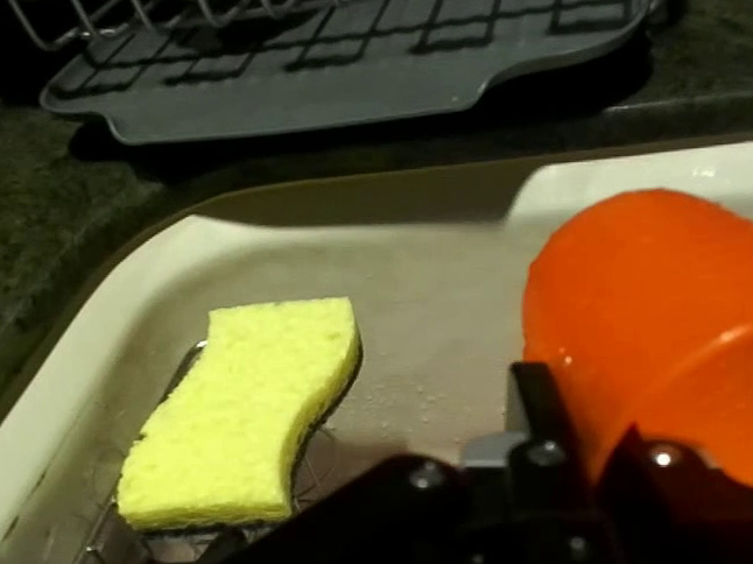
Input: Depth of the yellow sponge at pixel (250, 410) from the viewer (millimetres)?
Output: Approx. 343 millimetres.
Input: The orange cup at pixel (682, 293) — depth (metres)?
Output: Approx. 0.15 metres.
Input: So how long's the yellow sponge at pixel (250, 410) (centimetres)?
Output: Approx. 13 centimetres.
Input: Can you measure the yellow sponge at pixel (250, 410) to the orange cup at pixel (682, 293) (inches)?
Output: Approx. 9 inches.
